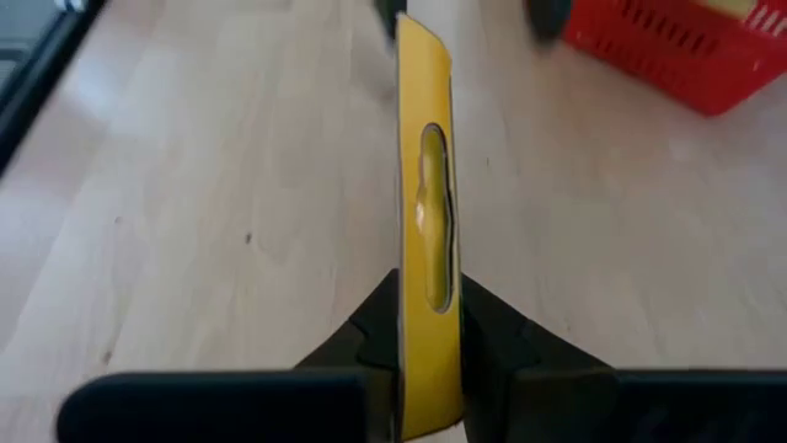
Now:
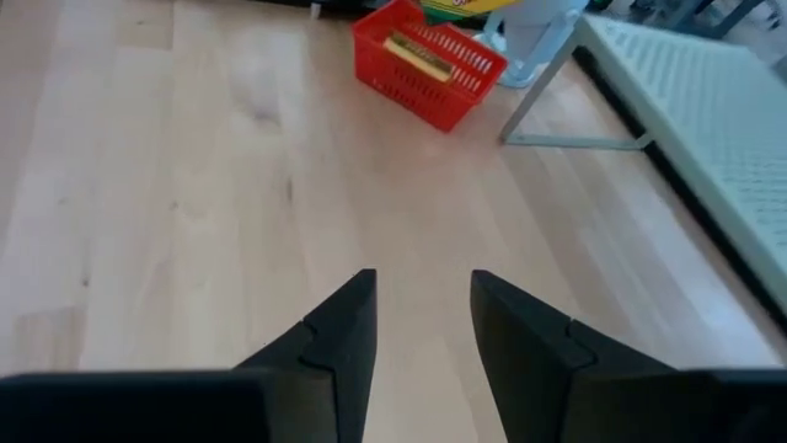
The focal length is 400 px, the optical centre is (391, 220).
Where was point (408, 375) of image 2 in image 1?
out of view
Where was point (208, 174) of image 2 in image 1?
[304, 186]
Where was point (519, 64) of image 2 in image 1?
out of view
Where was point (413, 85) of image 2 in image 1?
[658, 32]
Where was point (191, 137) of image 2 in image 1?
[290, 128]
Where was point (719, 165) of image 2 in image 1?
out of view
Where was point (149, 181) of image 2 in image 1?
[223, 195]
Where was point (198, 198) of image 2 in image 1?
[283, 226]
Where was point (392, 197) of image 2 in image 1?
[607, 240]
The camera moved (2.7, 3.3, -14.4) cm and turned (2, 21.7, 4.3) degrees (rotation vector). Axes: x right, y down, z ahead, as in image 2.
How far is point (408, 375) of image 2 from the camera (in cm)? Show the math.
In image 1: out of view, so can't triangulate
Depth by eye: about 28.2 cm
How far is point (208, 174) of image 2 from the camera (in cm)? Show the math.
In image 1: (304, 186)
Lens distortion: small
With the camera's turn undone = (304, 186) rotated by (-2, -21.7, -4.3) degrees = (120, 210)
Disparity in x = 120 - 208 = -88 px
Pixels from centre = 120 - 391 = -271 px
Depth = (focal length * move right - pixels from centre * move ahead) / disparity = (400 * 2.7 - (-271) * (-14.4)) / (-88) = (1080 - 3902.4) / (-88) = -2822.4 / (-88) = 32.1 cm
